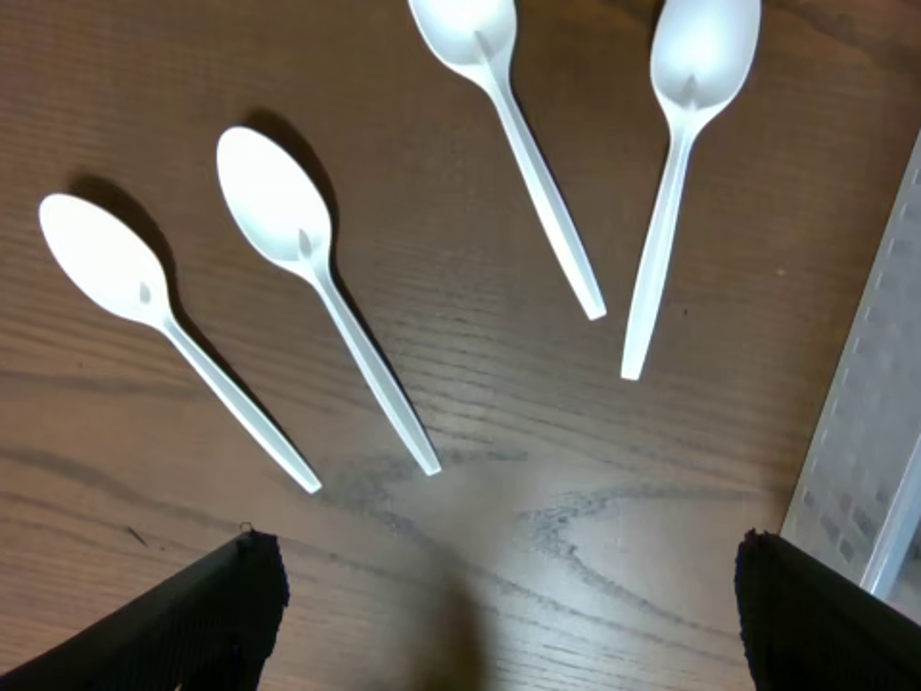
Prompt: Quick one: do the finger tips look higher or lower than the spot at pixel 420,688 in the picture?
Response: Higher.

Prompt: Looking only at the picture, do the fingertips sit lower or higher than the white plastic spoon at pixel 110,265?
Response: Lower.

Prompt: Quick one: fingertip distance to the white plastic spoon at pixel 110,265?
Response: ~25.1cm.

